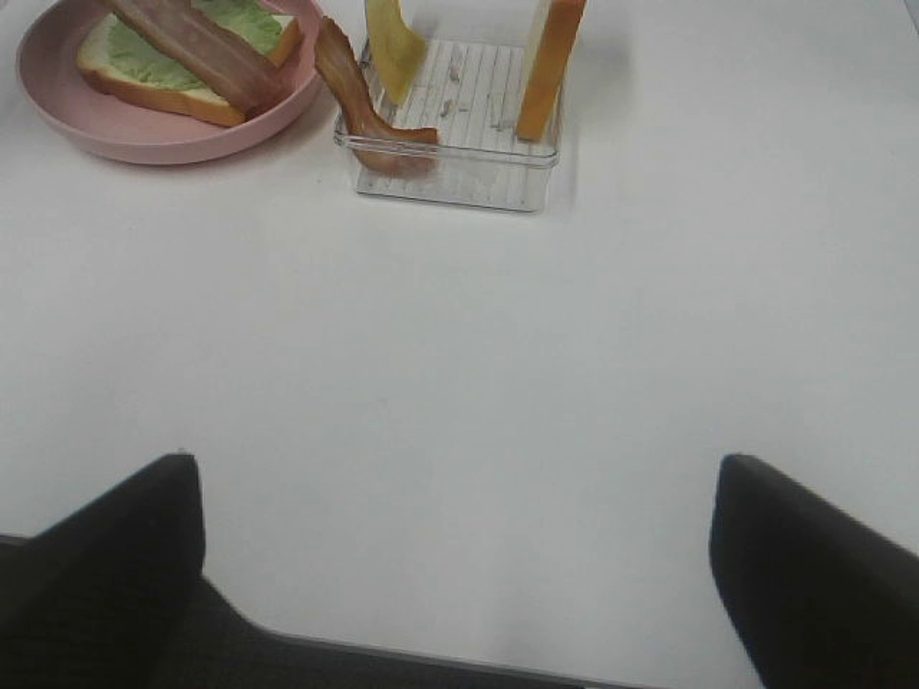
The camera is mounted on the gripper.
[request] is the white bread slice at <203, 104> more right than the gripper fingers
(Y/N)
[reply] N
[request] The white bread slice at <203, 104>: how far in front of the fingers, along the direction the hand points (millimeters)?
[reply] 382 mm
